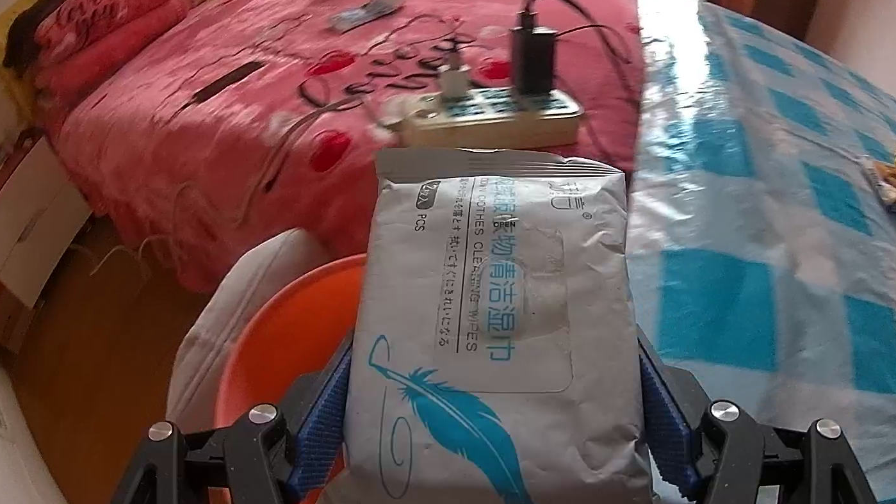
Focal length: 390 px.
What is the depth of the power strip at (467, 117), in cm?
35.9
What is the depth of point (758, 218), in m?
0.170
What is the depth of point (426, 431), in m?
0.082
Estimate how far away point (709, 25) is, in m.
0.336
